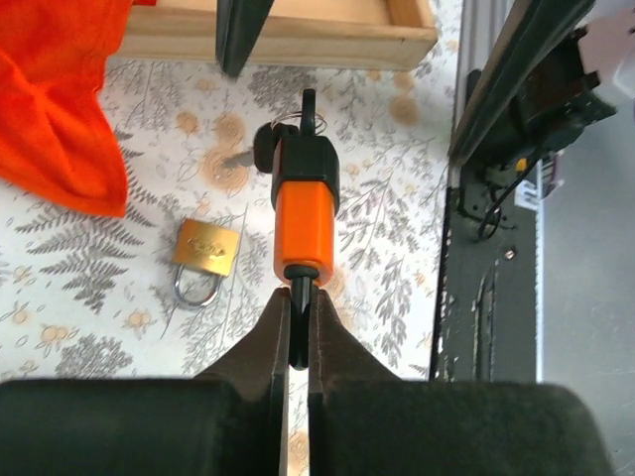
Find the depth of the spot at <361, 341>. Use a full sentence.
The spot at <361, 341> is at a depth of 39.4 cm.
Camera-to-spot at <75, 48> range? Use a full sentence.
From the viewpoint of this photo, the spot at <75, 48> is 33.2 cm away.
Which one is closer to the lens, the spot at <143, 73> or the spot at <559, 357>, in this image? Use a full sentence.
Of the spot at <143, 73> and the spot at <559, 357>, the camera is closer to the spot at <143, 73>.
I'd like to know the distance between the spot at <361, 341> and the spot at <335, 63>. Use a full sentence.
The direct distance between the spot at <361, 341> and the spot at <335, 63> works out to 29.2 cm.
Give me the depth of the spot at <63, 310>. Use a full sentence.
The estimated depth of the spot at <63, 310> from the camera is 31.7 cm.
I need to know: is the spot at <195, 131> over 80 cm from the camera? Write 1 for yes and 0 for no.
0
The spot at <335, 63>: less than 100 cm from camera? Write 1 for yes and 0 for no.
1
